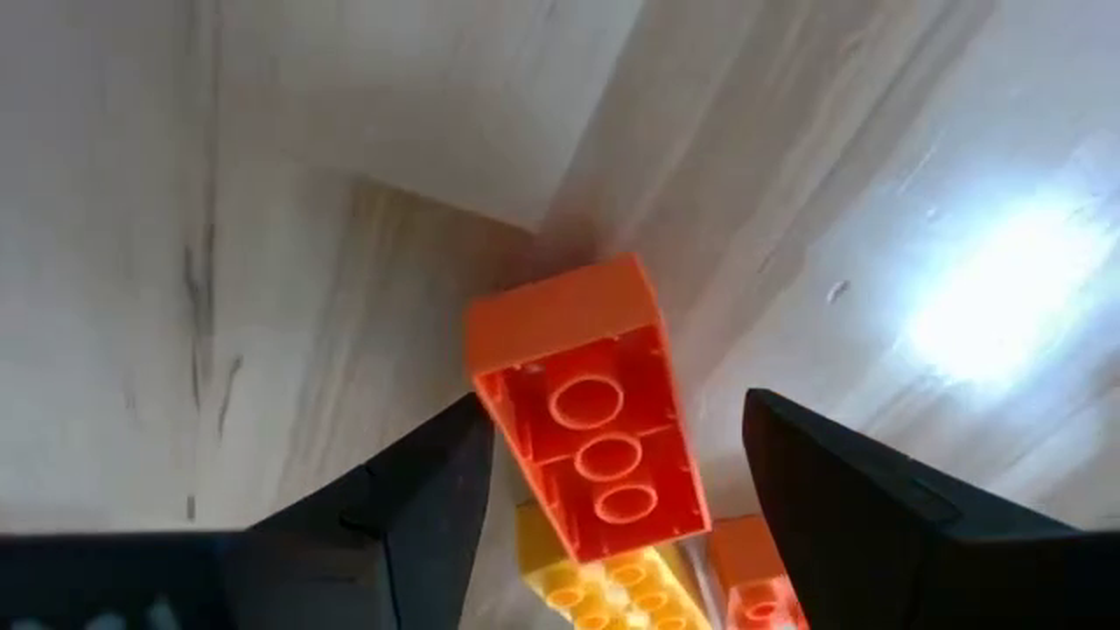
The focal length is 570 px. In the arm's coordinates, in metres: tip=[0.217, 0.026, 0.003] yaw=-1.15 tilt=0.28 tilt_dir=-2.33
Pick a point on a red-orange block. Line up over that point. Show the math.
Red-orange block: pixel (587, 429)
Going straight down, the gripper lands at: (624, 413)
Offset right in the picture ≈ -0.009 m
Offset up in the picture ≈ 0.006 m, after correcting for the viewing angle (in raw pixels, the point is below the landing spot)
Picture right, in the arm's axes = (cos(yaw), sin(yaw)) = (cos(-1.15), sin(-1.15)) = (0.408, -0.913)
Picture up, in the arm's axes = (-sin(yaw), cos(yaw)) = (0.913, 0.408)
Move = offset right × picture right + offset up × picture up = -0.009 × (0.408, -0.913) + 0.006 × (0.913, 0.408) = (0.002, 0.011) m
Target = tip + move = (0.217, 0.026) + (0.002, 0.011) = (0.219, 0.037) m
Distance to move = √(0.002² + 0.011²) = 0.011 m
Already lined up (within 0.02 m)? 0.011 < 0.02, so yes
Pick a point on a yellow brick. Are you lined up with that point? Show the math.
Yellow brick: pixel (604, 587)
Going straight down, the gripper lands at: (624, 413)
Offset right in the picture ≈ -0.003 m
Offset up in the picture ≈ -0.060 m
Picture right, in the arm's axes = (cos(yaw), sin(yaw)) = (cos(-1.15), sin(-1.15)) = (0.408, -0.913)
Picture up, in the arm's axes = (-sin(yaw), cos(yaw)) = (0.913, 0.408)
Move = offset right × picture right + offset up × picture up = -0.003 × (0.408, -0.913) + (-0.060) × (0.913, 0.408) = (-0.056, -0.022) m
Target = tip + move = (0.217, 0.026) + (-0.056, -0.022) = (0.161, 0.004) m
Distance to move = √((-0.056)² + (-0.022)²) = 0.060 m
Lined up (within 0.02 m)? 0.060 ≥ 0.02, so no
